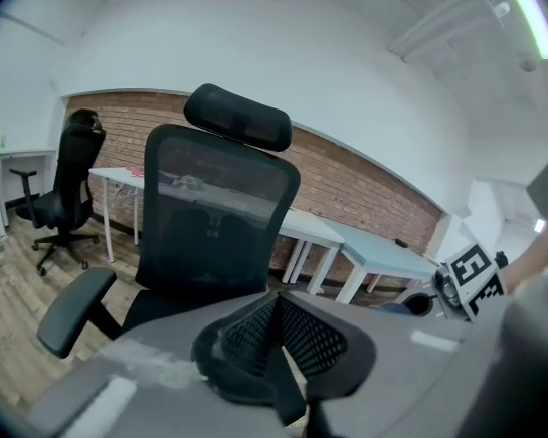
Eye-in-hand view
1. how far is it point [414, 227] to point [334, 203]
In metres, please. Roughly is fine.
roughly 1.3 m
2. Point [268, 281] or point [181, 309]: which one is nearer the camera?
point [181, 309]
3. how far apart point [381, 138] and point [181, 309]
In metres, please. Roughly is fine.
roughly 1.8 m
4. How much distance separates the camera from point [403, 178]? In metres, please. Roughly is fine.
roughly 1.2 m
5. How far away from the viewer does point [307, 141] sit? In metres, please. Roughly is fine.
roughly 1.2 m
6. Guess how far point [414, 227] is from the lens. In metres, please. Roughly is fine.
roughly 1.5 m
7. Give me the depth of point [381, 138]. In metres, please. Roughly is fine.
roughly 1.1 m
